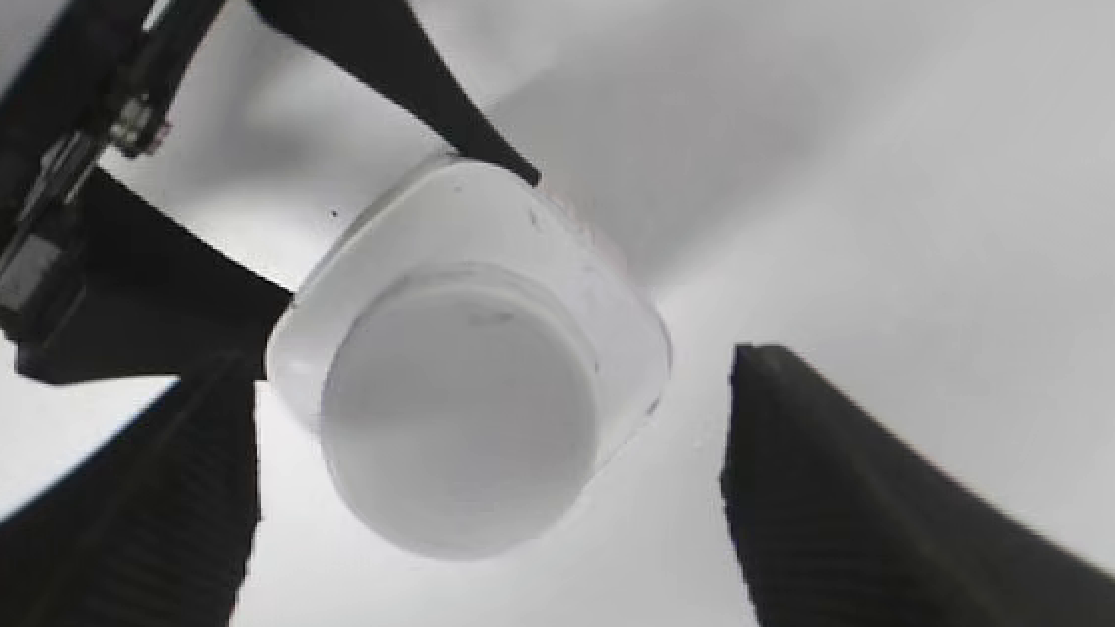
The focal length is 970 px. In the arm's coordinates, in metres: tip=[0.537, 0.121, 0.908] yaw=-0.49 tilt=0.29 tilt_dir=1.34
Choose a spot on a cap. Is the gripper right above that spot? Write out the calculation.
Cap: pixel (454, 411)
Spot straight below the gripper: (501, 383)
Gap right in the picture: about -0.007 m
Gap up in the picture: about -0.005 m
Picture right, in the arm's axes = (cos(yaw), sin(yaw)) = (cos(-0.49), sin(-0.49)) = (0.882, -0.471)
Picture up, in the arm's axes = (-sin(yaw), cos(yaw)) = (0.471, 0.882)
Move = gap right * picture right + gap up * picture up = -0.007 * (0.882, -0.471) + (-0.005) * (0.471, 0.882) = (-0.009, -0.001) m
Goal = tip + move = (0.537, 0.121) + (-0.009, -0.001) = (0.528, 0.120) m
Length of the move = sqrt((-0.009)^2 + (-0.001)^2) = 0.009 m
Lined up (within 0.02 m)? 0.009 < 0.02, so yes
